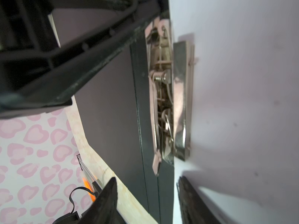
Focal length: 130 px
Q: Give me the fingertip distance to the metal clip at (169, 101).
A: roughly 2.4 in
